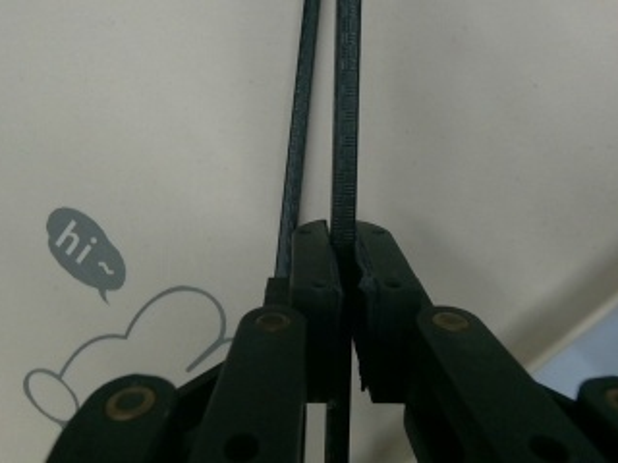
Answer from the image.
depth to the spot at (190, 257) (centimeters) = 13
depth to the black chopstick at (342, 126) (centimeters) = 8
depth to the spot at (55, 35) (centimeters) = 13
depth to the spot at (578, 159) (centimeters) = 12
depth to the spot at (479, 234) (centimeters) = 12
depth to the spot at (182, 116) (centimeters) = 13
